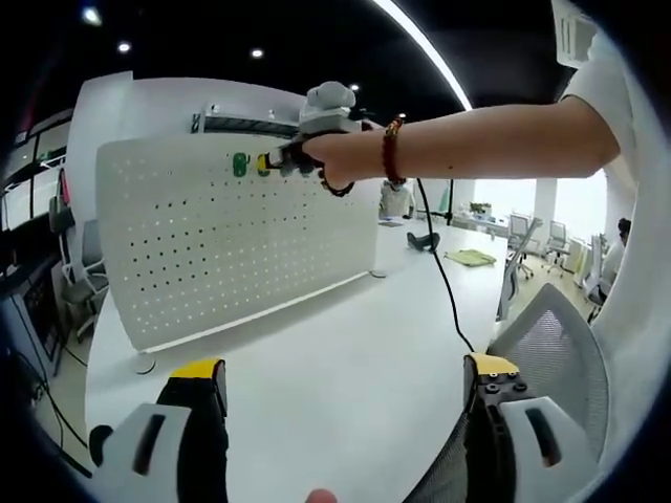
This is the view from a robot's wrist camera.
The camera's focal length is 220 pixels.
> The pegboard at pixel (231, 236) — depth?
The pegboard at pixel (231, 236) sits about 14.6 in away.
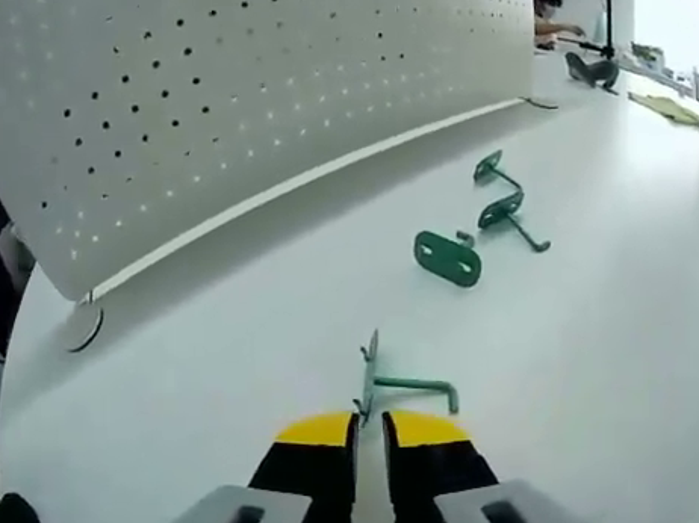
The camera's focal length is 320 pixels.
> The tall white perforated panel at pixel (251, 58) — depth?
The tall white perforated panel at pixel (251, 58) sits about 8.3 in away.
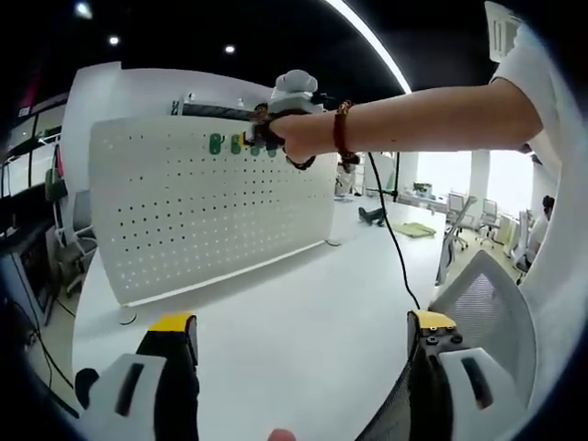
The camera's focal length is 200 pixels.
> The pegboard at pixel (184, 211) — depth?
The pegboard at pixel (184, 211) sits about 13.4 in away.
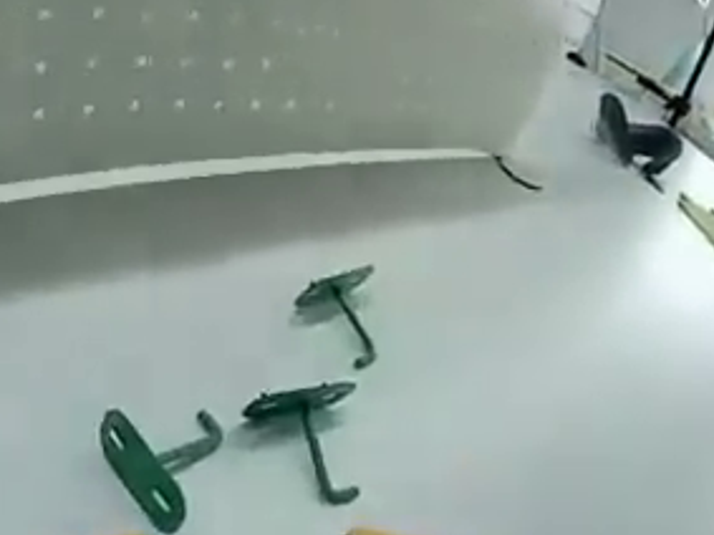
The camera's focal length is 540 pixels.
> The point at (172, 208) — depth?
The point at (172, 208) sits about 10.9 in away.
